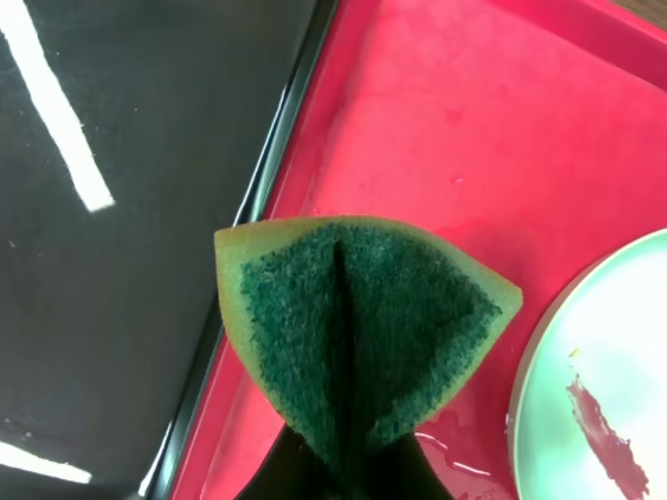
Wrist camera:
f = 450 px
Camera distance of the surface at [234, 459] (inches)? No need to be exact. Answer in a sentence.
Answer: From the viewpoint of this photo, the surface at [234, 459] is 7 inches away.
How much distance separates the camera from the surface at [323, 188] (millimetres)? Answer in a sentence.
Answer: The range from the camera to the surface at [323, 188] is 190 millimetres.
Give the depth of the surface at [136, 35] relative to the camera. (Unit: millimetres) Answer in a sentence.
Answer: The camera sees the surface at [136, 35] at a depth of 174 millimetres.
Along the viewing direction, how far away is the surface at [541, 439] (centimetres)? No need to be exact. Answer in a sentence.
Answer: Relative to the camera, the surface at [541, 439] sits at a depth of 21 centimetres.
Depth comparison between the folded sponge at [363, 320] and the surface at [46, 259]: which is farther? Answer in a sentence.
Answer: Checking the folded sponge at [363, 320] against the surface at [46, 259], the farther from the camera turns out to be the surface at [46, 259].
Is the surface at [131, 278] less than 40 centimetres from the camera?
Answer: Yes.
